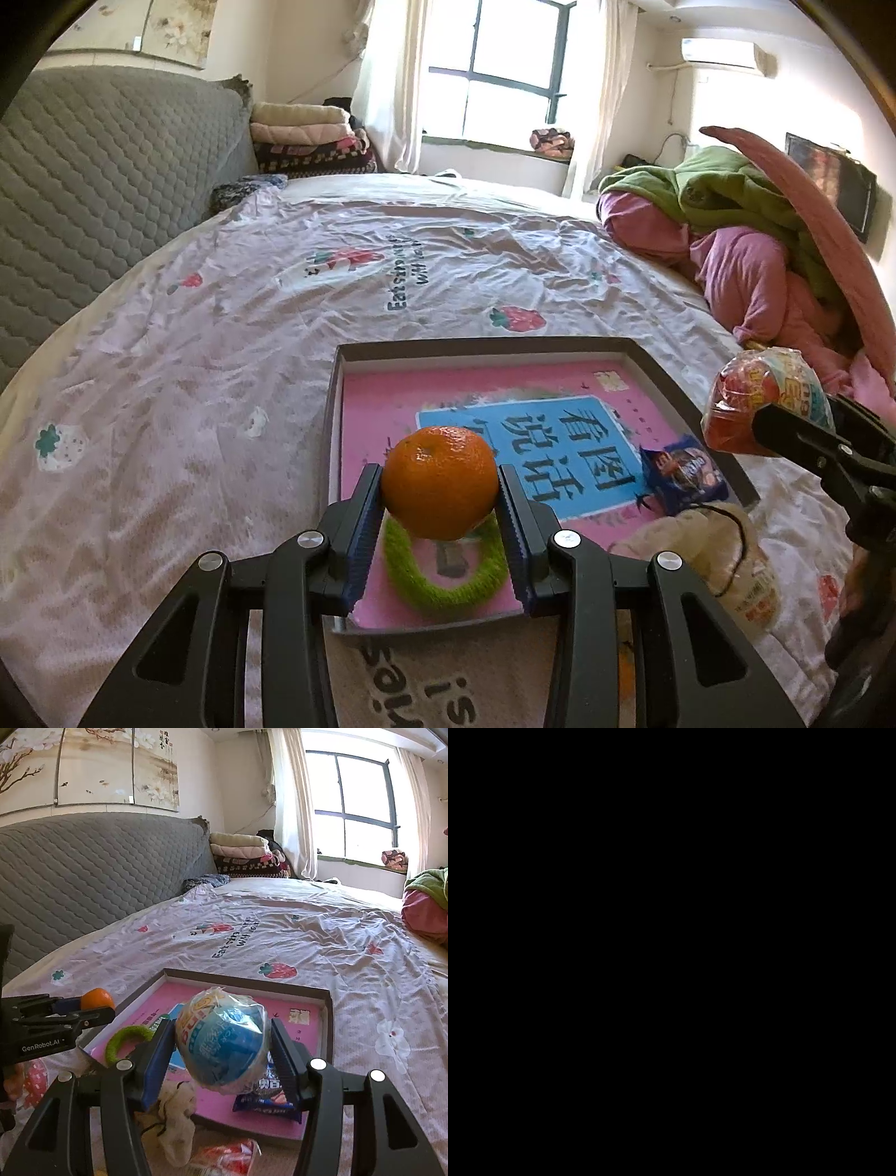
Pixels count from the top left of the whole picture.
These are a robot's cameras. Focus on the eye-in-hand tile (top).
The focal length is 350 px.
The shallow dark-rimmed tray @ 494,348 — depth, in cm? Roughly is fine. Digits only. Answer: 32
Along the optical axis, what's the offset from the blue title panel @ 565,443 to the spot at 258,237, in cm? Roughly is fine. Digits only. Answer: 29
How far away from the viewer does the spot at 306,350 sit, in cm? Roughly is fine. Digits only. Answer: 31
